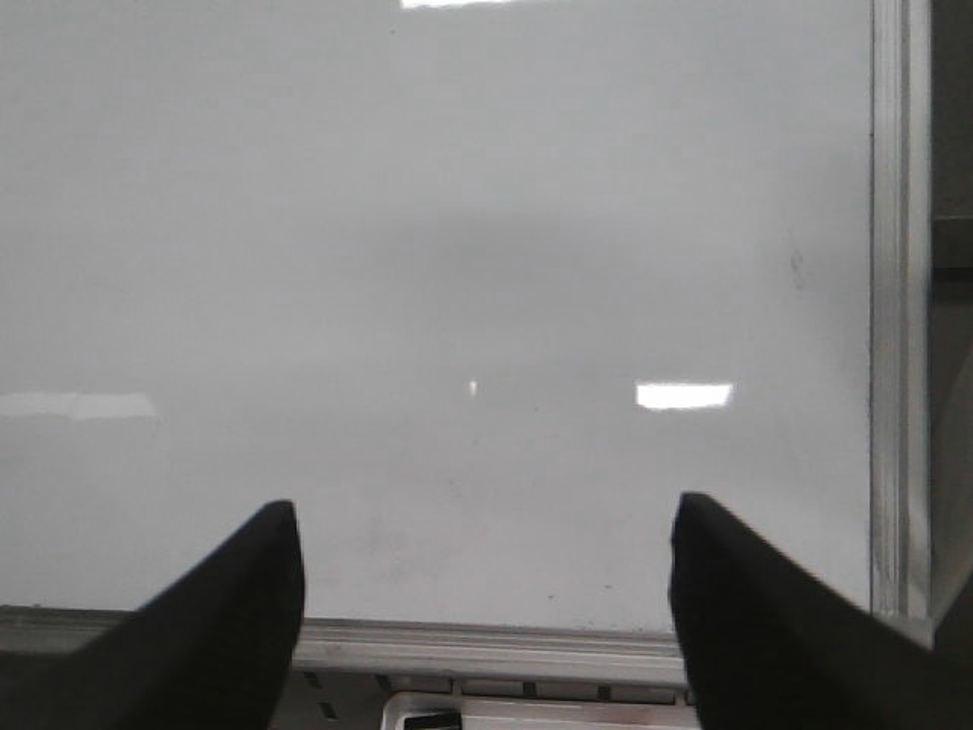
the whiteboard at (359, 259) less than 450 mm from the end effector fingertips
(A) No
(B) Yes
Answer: B
